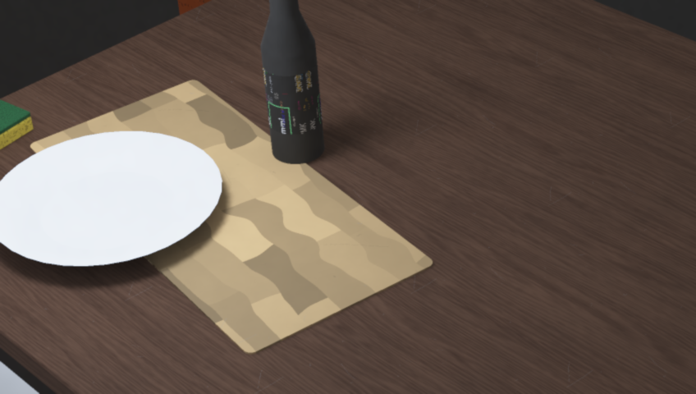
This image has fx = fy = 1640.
> Tell me if the point at column 524, row 331 is beyond 3 metres from the camera. Return a boolean.
false
> Depth of the plate at column 107, row 198 from the viewer (m)?
I'd say 1.80 metres.
> What distance is the point at column 319, row 125 from the camera at (m)?
About 1.83 metres.
> Please tell me the depth of the point at column 455, row 107 as seen from the camera. Answer in m.
The camera is 1.92 metres from the point at column 455, row 107.
> Depth estimate for the point at column 144, row 306, please. Answer in m.
I'd estimate 1.65 metres.
> Estimate the camera's range to the point at column 322, row 38. Answer in m.
Around 2.08 metres.
